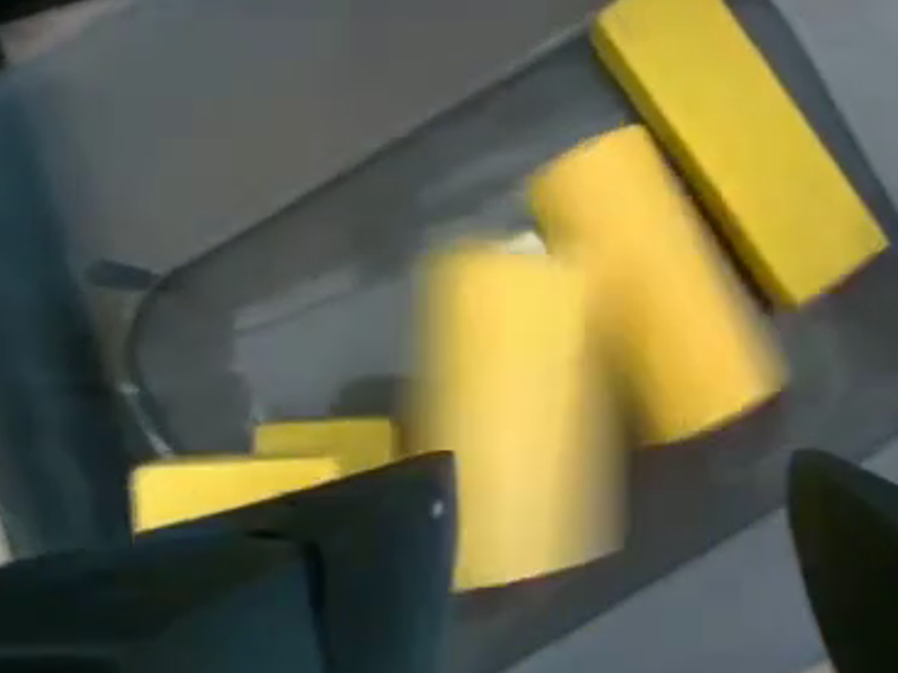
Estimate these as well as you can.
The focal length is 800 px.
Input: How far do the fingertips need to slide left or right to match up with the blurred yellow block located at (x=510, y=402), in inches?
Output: left by 0.7 inches
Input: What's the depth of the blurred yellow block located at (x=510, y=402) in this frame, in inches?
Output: about 5.8 inches
